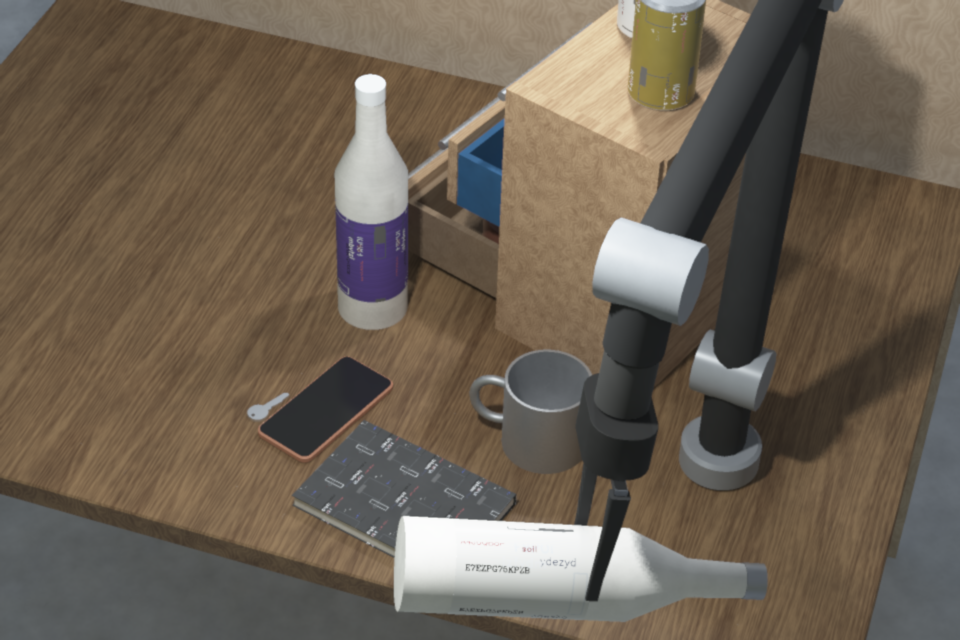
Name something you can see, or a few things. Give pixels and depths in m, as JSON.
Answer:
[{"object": "phone", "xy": [325, 409], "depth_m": 2.143}, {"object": "key", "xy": [263, 410], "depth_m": 2.146}]

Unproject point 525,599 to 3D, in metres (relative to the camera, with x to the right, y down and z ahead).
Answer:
(0.036, 0.222, 1.648)

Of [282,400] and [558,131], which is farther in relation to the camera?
[282,400]

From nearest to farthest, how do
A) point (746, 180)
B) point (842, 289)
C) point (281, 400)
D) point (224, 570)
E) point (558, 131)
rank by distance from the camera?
point (746, 180) < point (558, 131) < point (281, 400) < point (842, 289) < point (224, 570)

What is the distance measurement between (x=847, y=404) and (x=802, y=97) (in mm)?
480

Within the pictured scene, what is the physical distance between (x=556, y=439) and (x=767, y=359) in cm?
22.7

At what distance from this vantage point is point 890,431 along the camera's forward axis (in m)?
2.154

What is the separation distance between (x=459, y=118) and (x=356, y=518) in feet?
2.193

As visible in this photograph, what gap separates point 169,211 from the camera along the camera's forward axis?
7.804 ft

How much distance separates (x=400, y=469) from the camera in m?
2.075

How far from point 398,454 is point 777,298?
48.8 cm

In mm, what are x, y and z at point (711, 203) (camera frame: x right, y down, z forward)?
(173, -87, 1553)

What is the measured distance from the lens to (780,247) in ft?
6.294

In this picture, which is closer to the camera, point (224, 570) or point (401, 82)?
point (401, 82)

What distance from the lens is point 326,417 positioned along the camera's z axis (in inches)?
84.03

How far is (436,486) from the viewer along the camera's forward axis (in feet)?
6.756

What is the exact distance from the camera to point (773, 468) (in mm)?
2111

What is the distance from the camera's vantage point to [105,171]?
95.59 inches
